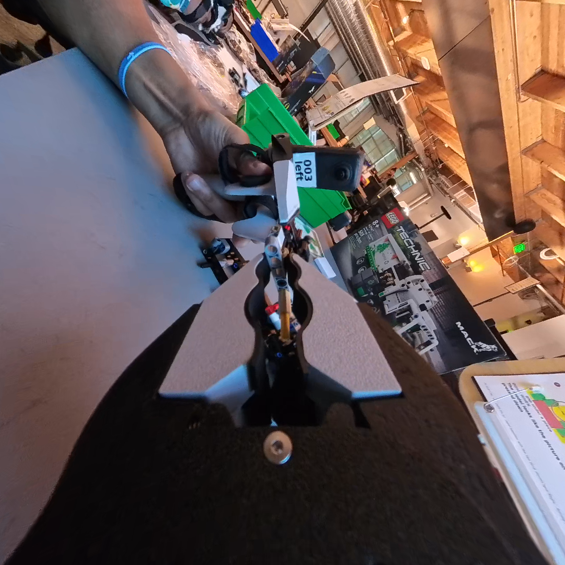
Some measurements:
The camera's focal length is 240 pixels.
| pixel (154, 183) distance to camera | 25.3 cm |
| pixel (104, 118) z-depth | 24.4 cm |
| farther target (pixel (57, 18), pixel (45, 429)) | pixel (57, 18) |
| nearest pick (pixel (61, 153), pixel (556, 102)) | pixel (61, 153) |
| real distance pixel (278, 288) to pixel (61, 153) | 20.7 cm |
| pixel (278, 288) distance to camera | 14.4 cm |
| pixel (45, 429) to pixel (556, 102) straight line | 533.7 cm |
